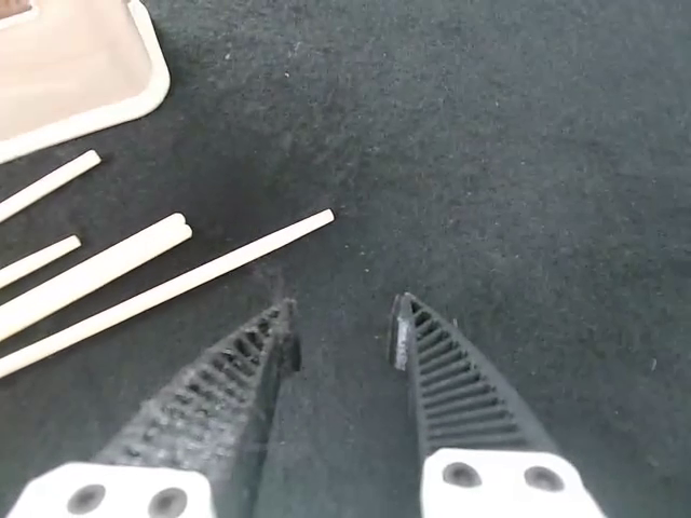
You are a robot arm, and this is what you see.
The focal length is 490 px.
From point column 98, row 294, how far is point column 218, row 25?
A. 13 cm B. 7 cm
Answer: A
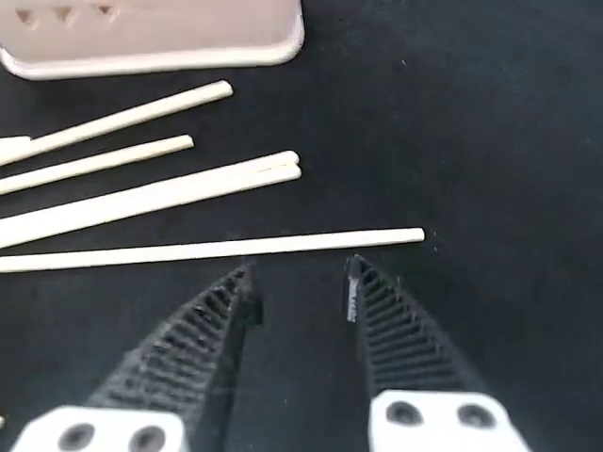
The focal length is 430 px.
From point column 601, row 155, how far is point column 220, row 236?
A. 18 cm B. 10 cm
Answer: A
